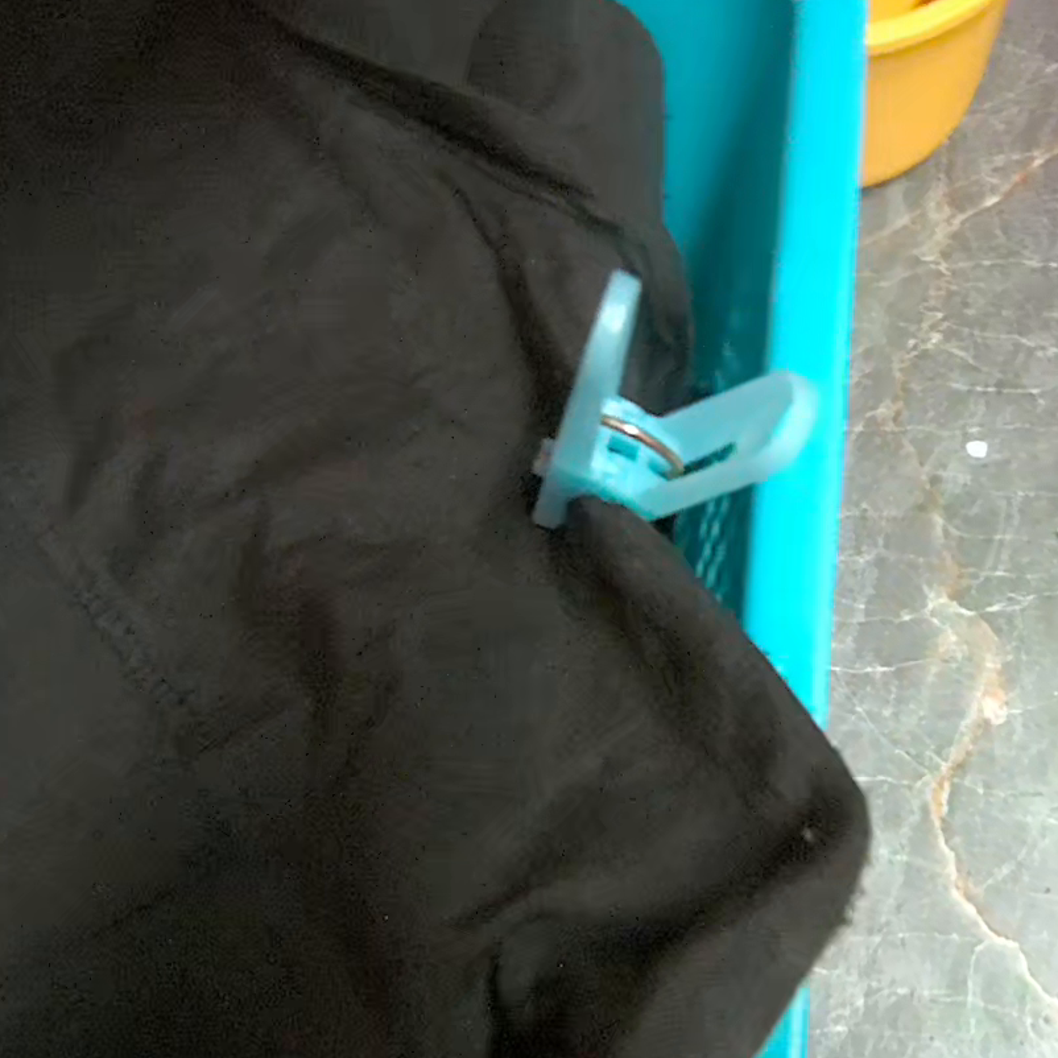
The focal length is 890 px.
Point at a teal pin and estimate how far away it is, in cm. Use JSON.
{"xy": [672, 428], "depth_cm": 13.6}
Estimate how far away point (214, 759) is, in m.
0.144
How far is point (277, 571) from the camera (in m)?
0.148
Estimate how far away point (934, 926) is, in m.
0.213
